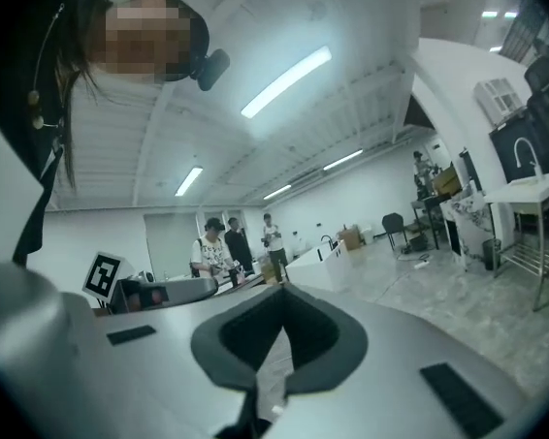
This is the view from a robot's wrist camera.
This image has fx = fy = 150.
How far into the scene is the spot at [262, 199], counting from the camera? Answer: about 529 centimeters
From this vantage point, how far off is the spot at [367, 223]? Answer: about 423 centimeters
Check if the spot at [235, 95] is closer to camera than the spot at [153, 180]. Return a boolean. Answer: true
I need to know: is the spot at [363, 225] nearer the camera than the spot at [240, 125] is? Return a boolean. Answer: false
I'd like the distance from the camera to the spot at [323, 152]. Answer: about 358 centimeters
